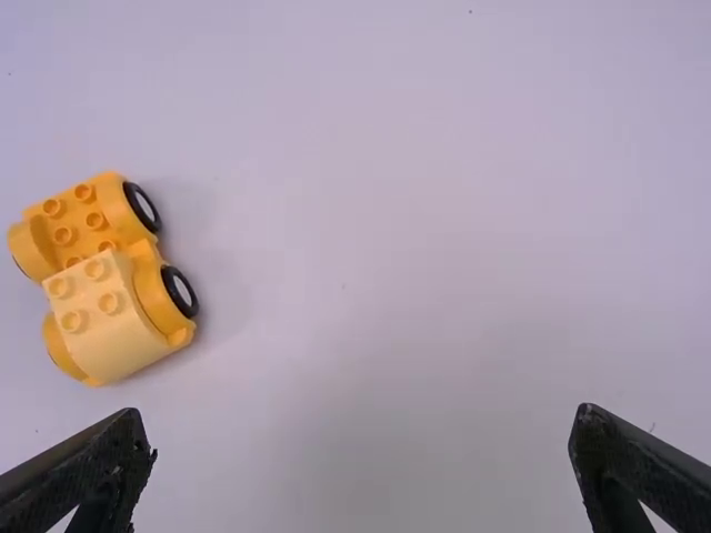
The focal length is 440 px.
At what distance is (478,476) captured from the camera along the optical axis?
20.2 cm

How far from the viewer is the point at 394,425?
207mm

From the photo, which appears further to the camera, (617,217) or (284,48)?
(284,48)

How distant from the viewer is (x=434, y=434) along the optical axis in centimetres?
20.6

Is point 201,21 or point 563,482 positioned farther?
point 201,21

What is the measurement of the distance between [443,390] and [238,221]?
13.5 cm

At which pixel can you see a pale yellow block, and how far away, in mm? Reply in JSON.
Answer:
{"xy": [112, 321], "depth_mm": 178}

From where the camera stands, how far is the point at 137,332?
0.180 meters

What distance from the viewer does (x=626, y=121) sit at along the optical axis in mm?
240

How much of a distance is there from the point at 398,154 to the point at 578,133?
0.101m

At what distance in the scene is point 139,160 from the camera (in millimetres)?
237

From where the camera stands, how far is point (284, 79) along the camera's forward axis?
9.72 inches

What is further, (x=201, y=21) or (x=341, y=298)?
(x=201, y=21)

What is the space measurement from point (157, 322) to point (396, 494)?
133 millimetres

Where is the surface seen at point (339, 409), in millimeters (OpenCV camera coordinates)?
(-8, 66, 209)

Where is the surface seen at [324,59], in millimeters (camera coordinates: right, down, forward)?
(-18, -122, 249)

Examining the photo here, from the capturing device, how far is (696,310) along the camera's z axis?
218 mm

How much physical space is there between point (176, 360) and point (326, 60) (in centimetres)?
18.3
